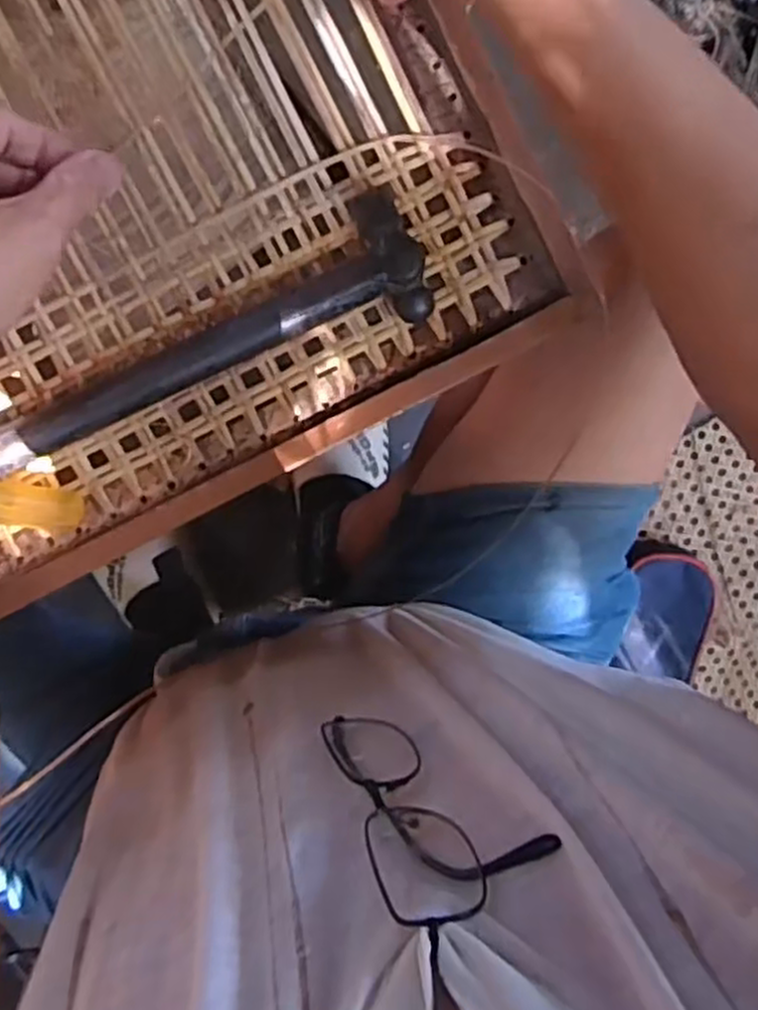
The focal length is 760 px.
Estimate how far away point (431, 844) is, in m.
0.281
